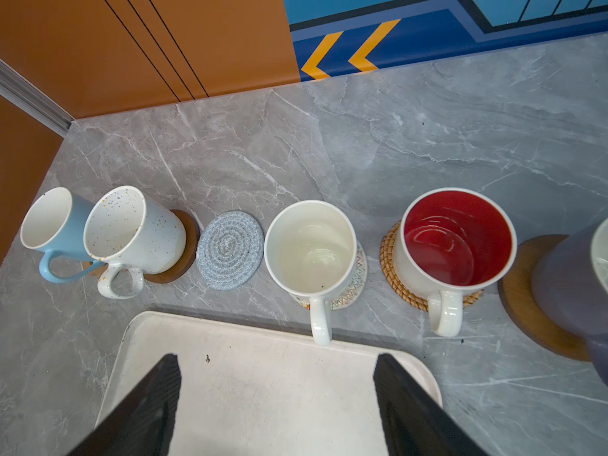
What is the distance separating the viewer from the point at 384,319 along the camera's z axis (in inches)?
11.65

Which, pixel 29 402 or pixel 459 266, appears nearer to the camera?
pixel 459 266

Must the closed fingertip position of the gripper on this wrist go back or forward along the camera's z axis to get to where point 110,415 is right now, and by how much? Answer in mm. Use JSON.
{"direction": "back", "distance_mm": 31}

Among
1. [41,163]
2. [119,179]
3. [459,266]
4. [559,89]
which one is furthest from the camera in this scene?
[41,163]

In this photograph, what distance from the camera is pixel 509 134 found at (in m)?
0.345

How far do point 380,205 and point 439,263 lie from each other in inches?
3.65

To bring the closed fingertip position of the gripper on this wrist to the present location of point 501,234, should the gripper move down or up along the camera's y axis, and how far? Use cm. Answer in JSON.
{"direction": "up", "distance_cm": 4.3}

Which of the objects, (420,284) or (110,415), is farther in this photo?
(420,284)

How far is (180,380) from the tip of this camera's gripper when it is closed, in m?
0.037

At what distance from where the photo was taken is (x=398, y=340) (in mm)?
287

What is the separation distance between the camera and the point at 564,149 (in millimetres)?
325

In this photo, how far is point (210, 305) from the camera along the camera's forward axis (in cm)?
33.9

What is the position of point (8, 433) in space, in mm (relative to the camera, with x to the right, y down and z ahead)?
(-416, 271, 328)

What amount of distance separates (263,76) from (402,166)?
30.9 cm

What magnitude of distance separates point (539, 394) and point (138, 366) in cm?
43.4

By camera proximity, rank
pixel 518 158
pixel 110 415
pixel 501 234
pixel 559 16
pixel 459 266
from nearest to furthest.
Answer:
pixel 110 415, pixel 501 234, pixel 459 266, pixel 518 158, pixel 559 16

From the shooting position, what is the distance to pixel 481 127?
0.355 metres

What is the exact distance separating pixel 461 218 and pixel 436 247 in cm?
4.5

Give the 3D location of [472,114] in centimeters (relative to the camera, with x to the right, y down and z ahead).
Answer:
(22.4, -14.4, 36.5)

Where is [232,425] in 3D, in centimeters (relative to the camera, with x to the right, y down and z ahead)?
(-8.1, 20.4, 28.3)

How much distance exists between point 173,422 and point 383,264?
26.4cm

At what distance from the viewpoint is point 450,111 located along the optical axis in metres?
0.373

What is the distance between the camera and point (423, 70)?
40.8cm

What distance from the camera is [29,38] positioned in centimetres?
42.0

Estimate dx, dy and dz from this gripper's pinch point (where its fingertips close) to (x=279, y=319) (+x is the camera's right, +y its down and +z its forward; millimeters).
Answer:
(-23, 57, 221)

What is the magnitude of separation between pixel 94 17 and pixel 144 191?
28.0cm

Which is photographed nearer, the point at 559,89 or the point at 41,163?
the point at 559,89
